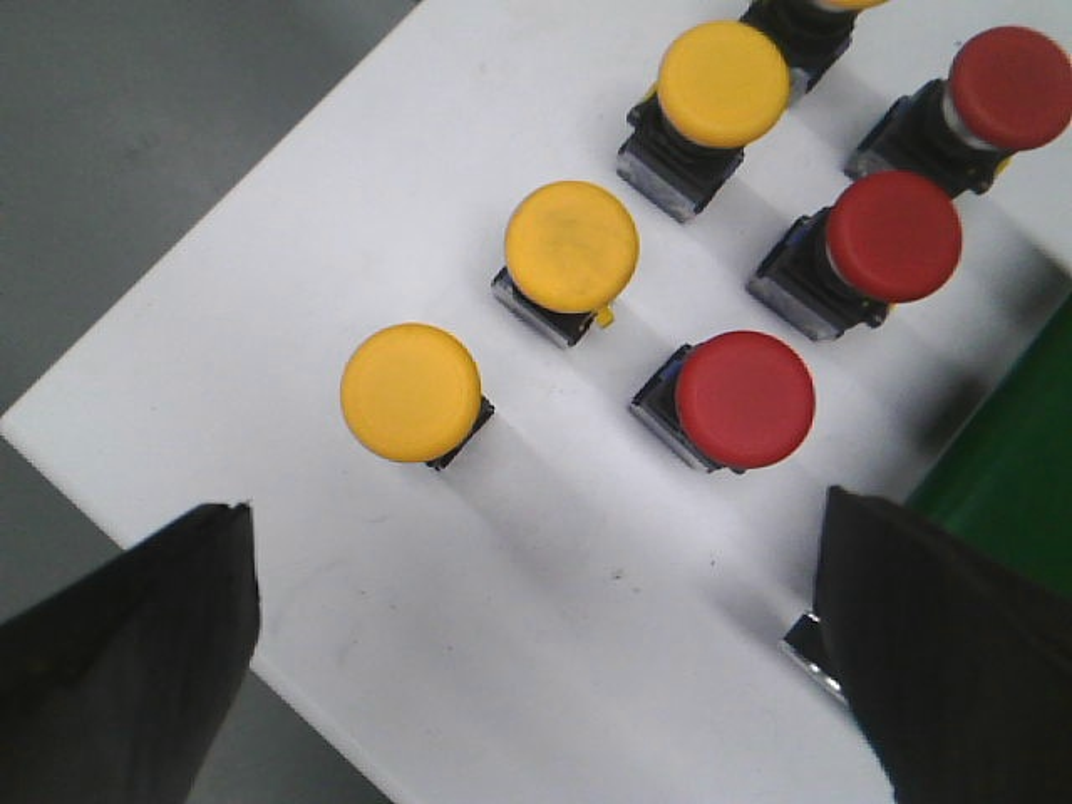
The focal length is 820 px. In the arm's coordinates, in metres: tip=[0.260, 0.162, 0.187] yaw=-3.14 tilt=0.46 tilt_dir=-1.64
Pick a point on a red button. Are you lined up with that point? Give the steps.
Red button: at (891, 225)
Spot straight below the gripper: (502, 509)
Error right in the picture ≈ 0.105 m
Error up in the picture ≈ 0.089 m
Picture right, in the arm's axes = (cos(yaw), sin(yaw)) = (cos(-3.14), sin(-3.14)) = (-1.000, -0.002)
Picture up, in the arm's axes = (-sin(yaw), cos(yaw)) = (0.002, -1.000)
Move = error right × picture right + error up × picture up = 0.105 × (-1.000, -0.002) + 0.089 × (0.002, -1.000) = (-0.105, -0.089) m
Target = tip + move = (0.260, 0.162) + (-0.105, -0.089) = (0.155, 0.073) m
Distance to move = √((-0.105)² + (-0.089)²) = 0.138 m
Lined up (within 0.02 m)? 0.138 ≥ 0.02, so no
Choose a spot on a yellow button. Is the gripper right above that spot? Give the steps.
Yellow button: at (411, 381)
Spot straight below the gripper: (502, 509)
Error right in the picture ≈ -0.028 m
Error up in the picture ≈ 0.039 m
Picture right, in the arm's axes = (cos(yaw), sin(yaw)) = (cos(-3.14), sin(-3.14)) = (-1.000, -0.002)
Picture up, in the arm's axes = (-sin(yaw), cos(yaw)) = (0.002, -1.000)
Move = error right × picture right + error up × picture up = -0.028 × (-1.000, -0.002) + 0.039 × (0.002, -1.000) = (0.028, -0.039) m
Target = tip + move = (0.260, 0.162) + (0.028, -0.039) = (0.288, 0.123) m
Distance to move = √(0.028² + (-0.039)²) = 0.048 m
Lined up (within 0.02 m)? 0.048 ≥ 0.02, so no
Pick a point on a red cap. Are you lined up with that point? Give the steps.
Red cap: at (746, 392)
Spot straight below the gripper: (502, 509)
Error right in the picture ≈ 0.064 m
Error up in the picture ≈ 0.039 m
Picture right, in the arm's axes = (cos(yaw), sin(yaw)) = (cos(-3.14), sin(-3.14)) = (-1.000, -0.002)
Picture up, in the arm's axes = (-sin(yaw), cos(yaw)) = (0.002, -1.000)
Move = error right × picture right + error up × picture up = 0.064 × (-1.000, -0.002) + 0.039 × (0.002, -1.000) = (-0.064, -0.039) m
Target = tip + move = (0.260, 0.162) + (-0.064, -0.039) = (0.196, 0.123) m
Distance to move = √((-0.064)² + (-0.039)²) = 0.075 m
Lined up (within 0.02 m)? 0.075 ≥ 0.02, so no
